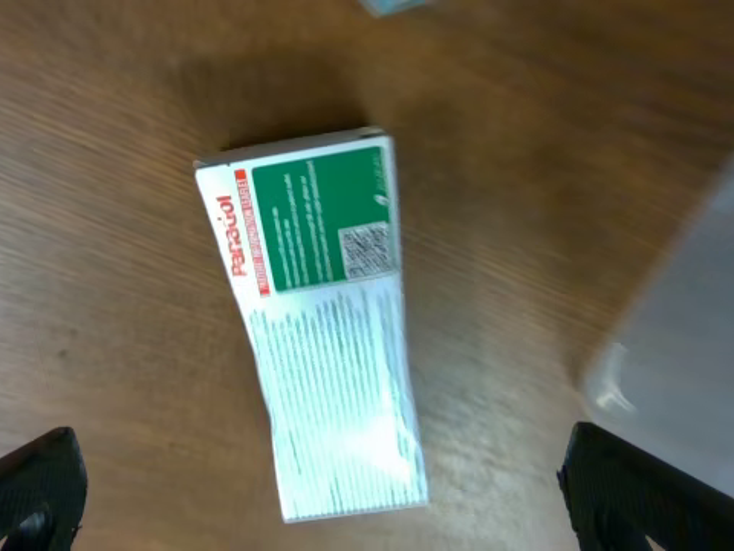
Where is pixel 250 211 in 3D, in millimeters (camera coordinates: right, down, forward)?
(-31, -17, 128)

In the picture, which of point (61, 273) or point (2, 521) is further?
point (61, 273)

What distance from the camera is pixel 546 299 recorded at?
0.180 meters

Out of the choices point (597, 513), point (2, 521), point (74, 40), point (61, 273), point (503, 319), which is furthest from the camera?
point (503, 319)

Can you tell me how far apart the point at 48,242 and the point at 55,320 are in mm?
28

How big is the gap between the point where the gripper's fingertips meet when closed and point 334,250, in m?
0.056

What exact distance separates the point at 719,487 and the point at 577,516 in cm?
17.6

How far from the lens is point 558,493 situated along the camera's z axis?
21.5 cm

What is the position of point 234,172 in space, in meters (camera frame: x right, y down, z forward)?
(-0.034, -0.026, 0.125)

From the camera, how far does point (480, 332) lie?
182mm

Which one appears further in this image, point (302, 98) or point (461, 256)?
point (461, 256)

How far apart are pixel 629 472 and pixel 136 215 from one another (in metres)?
0.144

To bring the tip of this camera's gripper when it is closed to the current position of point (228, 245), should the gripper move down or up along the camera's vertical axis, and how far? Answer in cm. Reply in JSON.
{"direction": "up", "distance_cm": 4.2}

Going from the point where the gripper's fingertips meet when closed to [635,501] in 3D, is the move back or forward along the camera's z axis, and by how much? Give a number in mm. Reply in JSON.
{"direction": "back", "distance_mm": 17}

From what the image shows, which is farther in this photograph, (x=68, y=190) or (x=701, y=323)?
(x=701, y=323)

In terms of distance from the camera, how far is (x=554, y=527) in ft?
0.729

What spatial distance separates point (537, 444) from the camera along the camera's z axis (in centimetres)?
20.4

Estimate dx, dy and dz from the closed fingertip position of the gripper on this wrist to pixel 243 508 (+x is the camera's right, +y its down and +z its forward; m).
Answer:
(-0.043, 0.062, 0.106)

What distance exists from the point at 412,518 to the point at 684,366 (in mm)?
123

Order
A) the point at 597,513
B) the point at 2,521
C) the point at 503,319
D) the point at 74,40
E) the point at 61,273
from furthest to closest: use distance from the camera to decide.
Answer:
the point at 503,319 > the point at 61,273 > the point at 74,40 > the point at 597,513 > the point at 2,521

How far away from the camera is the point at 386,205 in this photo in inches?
5.22

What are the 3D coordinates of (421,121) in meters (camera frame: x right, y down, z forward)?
(0.016, -0.047, 0.152)

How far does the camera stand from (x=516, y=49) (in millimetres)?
148

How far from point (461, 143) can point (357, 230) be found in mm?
49

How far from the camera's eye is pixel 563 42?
149mm

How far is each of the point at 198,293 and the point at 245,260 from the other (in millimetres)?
42

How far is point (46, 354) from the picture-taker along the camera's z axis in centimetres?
16.6
